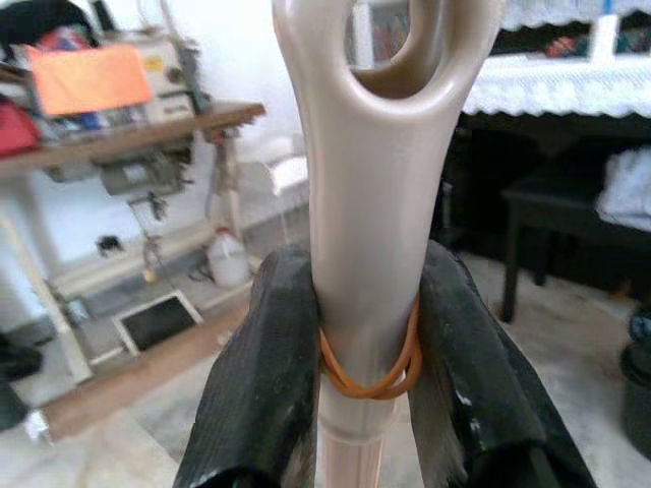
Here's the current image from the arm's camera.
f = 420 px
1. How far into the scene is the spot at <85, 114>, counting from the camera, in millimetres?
About 1169 millimetres
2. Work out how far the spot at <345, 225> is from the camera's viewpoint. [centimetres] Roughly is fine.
About 7 centimetres
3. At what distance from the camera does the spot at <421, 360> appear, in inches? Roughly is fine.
About 3 inches
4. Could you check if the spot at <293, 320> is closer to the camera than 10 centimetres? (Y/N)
Y
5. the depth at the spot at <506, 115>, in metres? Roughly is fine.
About 1.07 metres
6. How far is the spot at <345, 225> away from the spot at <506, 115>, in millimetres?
About 1148 millimetres
